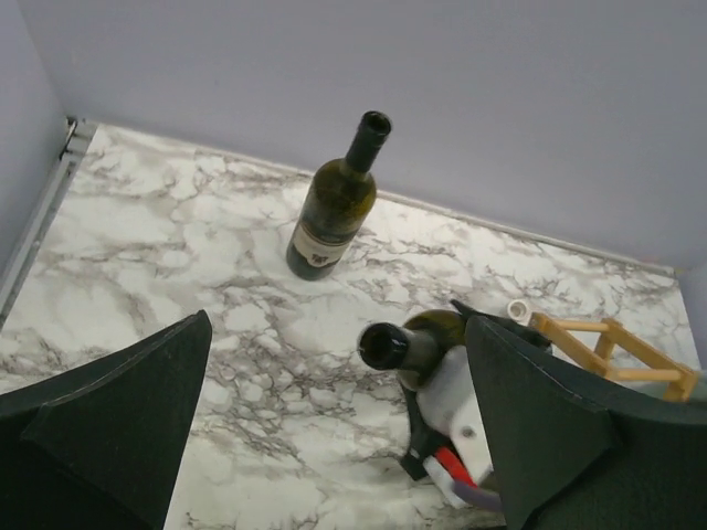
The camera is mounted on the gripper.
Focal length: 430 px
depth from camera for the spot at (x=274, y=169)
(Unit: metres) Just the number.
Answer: 0.691
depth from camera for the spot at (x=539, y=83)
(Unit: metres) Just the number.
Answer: 0.533
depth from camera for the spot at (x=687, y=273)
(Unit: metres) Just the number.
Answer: 0.912
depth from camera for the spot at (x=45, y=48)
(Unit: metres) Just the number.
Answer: 0.535
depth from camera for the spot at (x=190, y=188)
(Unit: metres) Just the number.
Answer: 0.631
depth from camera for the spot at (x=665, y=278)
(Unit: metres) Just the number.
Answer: 0.884
